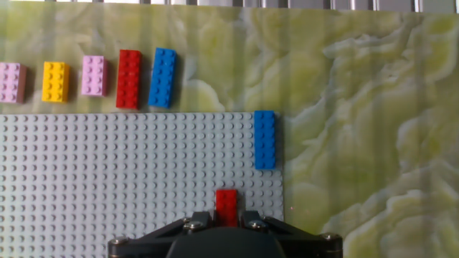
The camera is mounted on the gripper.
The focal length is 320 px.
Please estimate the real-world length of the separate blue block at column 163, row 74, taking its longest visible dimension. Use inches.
1.9 in
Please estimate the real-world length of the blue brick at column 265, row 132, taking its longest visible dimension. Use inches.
1.8 in
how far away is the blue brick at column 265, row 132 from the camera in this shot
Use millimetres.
263 mm
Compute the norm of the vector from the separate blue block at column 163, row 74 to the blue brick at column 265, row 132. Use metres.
0.096 m
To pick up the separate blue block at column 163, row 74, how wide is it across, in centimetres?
1.7 cm
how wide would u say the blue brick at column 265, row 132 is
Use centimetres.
1.6 cm
